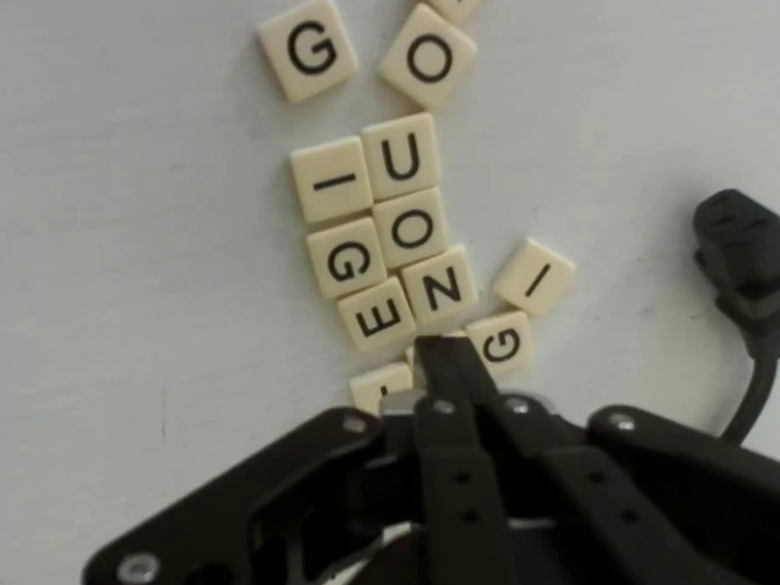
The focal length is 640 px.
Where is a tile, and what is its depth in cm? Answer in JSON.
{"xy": [303, 36], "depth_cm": 14.8}
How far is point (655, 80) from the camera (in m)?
0.17
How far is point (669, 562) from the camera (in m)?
0.08
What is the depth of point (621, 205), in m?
0.18
